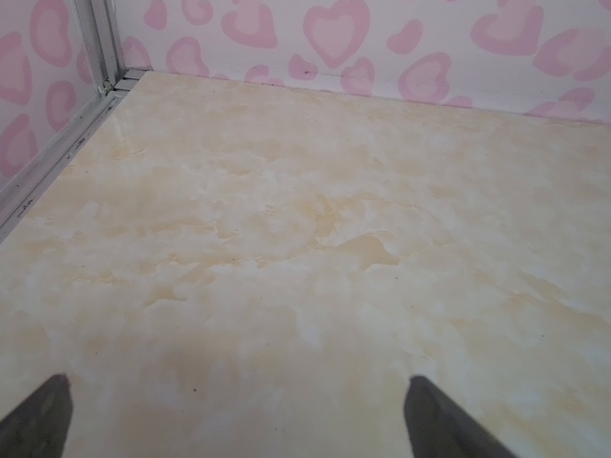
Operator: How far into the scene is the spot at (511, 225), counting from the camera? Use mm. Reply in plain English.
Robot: From the lens, the spot at (511, 225) is about 312 mm away.
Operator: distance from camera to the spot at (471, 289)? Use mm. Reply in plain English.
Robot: In camera coordinates, the spot at (471, 289) has a depth of 264 mm.
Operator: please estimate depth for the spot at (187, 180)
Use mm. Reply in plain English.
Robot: In this image, the depth of the spot at (187, 180) is roughly 288 mm.
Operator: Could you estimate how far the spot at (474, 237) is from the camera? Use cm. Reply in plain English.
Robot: The depth of the spot at (474, 237) is 30 cm.
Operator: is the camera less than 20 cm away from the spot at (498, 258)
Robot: Nope.
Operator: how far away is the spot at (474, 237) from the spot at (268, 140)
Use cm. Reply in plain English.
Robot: Measured in 3D, the distance from the spot at (268, 140) to the spot at (474, 237) is 19 cm.
